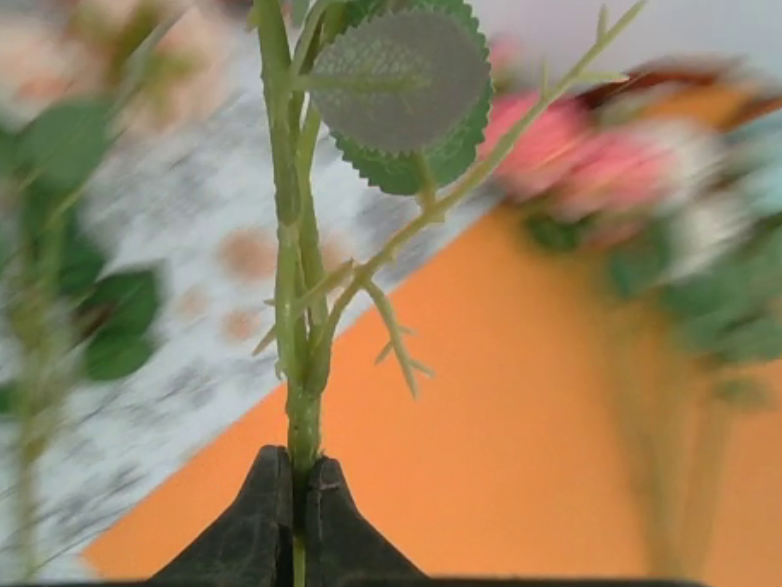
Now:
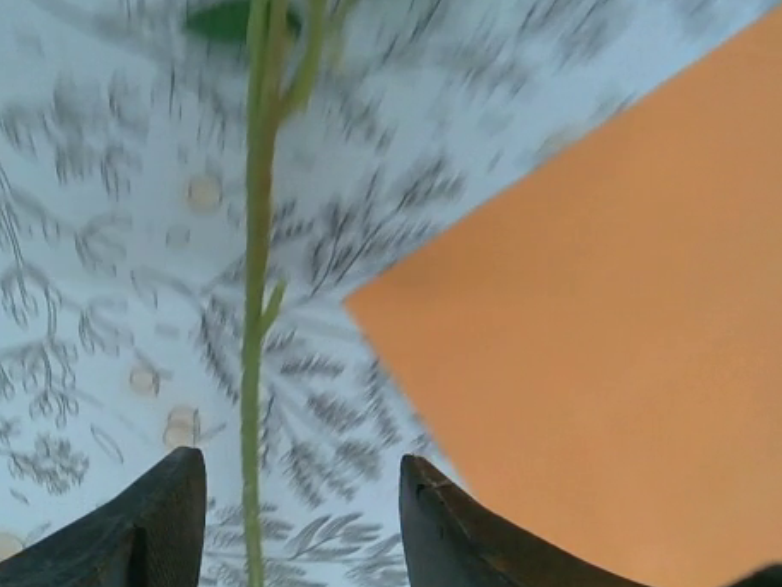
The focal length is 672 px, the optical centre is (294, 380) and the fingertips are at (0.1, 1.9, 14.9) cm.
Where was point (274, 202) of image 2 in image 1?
[35, 499]
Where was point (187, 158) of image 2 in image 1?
out of view
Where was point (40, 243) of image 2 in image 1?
out of view
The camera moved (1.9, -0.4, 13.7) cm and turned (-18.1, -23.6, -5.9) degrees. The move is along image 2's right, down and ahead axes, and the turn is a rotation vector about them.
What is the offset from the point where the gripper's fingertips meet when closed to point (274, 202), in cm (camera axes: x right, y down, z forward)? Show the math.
In image 1: (35, 499)
Lens distortion: small
With the camera's turn undone = (35, 499) rotated by (18.1, 23.6, 5.9) degrees = (326, 270)
Parallax in y = 270 - 202 = 68 px
Pixels from centre = 270 - 380 = -110 px
Depth = (focal length * move down - pixels from centre * move ahead) / parallax = (672 * (-0.4) - (-110) * 13.7) / 68 = (-268.8 - (-1507)) / 68 = 1238.2 / 68 = 18.2 cm
Right of the camera = (x - centre x) * depth / focal length = (274 - 294) * 18.2 / 672 = -0.5 cm
Down from the camera = (y - centre y) * depth / focal length = (202 - 380) * 18.2 / 672 = -4.8 cm
Offset = (right, down, depth) - fingertips = (-0.5, -4.8, 18.2) - (0.1, 1.9, 14.9) = (-0.6, -6.7, 3.3) cm
Would the fingertips close on that exact spot? no
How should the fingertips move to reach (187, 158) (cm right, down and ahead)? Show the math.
In image 1: out of view, so can't triangulate
Estimated depth: about 18.0 cm
Right of the camera = (x - centre x) * depth / focal length = (187 - 294) * 18.0 / 672 = -2.9 cm
Down from the camera = (y - centre y) * depth / focal length = (158 - 380) * 18.0 / 672 = -5.9 cm
Offset = (right, down, depth) - fingertips = (-2.9, -5.9, 18.0) - (0.1, 1.9, 14.9) = (-3.0, -7.8, 3.1) cm
Would the fingertips close on that exact spot? no
